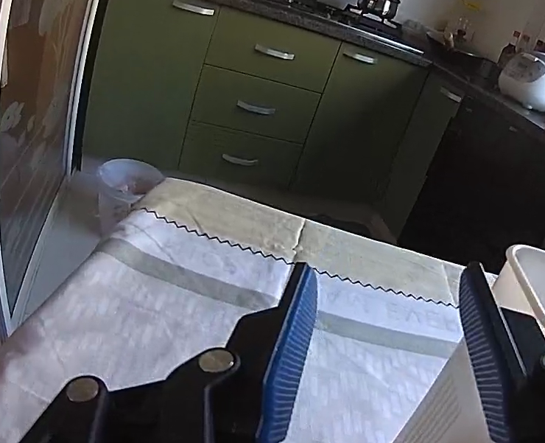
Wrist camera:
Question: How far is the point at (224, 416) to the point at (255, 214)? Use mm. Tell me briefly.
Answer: A string stretched from the point at (224, 416) to the point at (255, 214) would measure 377 mm.

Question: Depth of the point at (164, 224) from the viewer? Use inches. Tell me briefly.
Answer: Along the camera's viewing axis, the point at (164, 224) is 15.3 in out.

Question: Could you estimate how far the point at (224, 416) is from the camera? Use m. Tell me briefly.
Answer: The z-distance from the camera to the point at (224, 416) is 0.074 m.

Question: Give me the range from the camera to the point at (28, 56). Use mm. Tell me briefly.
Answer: The z-distance from the camera to the point at (28, 56) is 820 mm.

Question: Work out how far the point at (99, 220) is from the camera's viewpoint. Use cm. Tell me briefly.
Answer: The point at (99, 220) is at a depth of 150.5 cm.

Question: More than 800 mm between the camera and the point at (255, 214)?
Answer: no

